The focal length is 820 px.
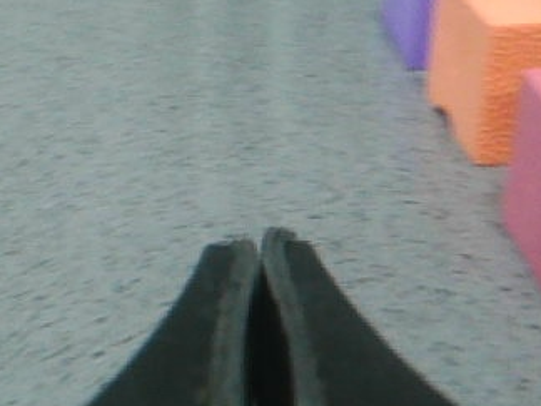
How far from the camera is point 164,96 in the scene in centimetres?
37.3

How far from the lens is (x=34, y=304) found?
0.254 meters

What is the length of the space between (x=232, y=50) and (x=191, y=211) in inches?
5.79

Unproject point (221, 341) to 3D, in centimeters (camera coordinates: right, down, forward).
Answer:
(-0.5, 1.5, 9.0)

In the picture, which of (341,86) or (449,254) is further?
(341,86)

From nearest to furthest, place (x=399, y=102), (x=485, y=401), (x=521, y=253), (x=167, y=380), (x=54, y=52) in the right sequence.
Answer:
(x=167, y=380)
(x=485, y=401)
(x=521, y=253)
(x=399, y=102)
(x=54, y=52)

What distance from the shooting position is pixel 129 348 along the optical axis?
0.239 metres

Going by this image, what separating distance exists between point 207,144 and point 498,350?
0.146 m

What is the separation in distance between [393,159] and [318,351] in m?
0.246

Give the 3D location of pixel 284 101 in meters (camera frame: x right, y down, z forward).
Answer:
(0.007, -0.046, 0.370)

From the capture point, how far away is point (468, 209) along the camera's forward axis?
0.299 metres

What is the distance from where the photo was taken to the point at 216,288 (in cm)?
10.4

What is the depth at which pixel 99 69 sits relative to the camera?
0.396 metres

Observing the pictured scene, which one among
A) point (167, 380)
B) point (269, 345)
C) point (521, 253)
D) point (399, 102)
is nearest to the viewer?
point (167, 380)

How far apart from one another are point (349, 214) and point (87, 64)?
0.577 ft

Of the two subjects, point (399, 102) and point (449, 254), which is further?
point (399, 102)

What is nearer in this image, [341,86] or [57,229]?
[57,229]

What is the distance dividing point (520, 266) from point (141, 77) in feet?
0.662

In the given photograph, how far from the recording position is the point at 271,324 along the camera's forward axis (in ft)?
0.346

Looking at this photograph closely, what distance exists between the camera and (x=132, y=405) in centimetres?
7.7

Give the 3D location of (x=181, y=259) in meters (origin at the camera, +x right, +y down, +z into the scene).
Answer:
(-0.029, 0.018, 0.273)

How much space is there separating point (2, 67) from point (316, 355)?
34.8 cm

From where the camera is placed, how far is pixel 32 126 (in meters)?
0.347
